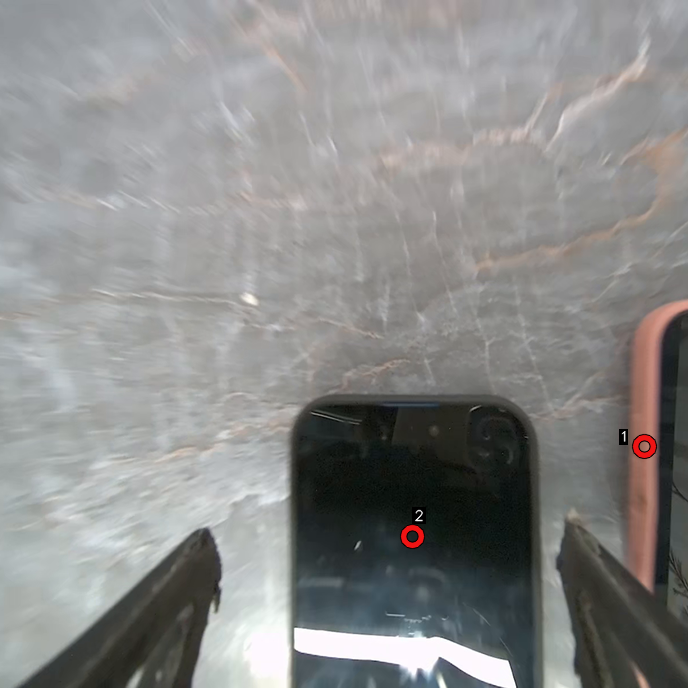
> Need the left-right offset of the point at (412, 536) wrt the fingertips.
1.0 centimeters right.
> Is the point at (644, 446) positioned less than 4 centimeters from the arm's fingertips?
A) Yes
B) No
B
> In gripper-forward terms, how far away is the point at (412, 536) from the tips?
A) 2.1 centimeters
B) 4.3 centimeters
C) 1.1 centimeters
A
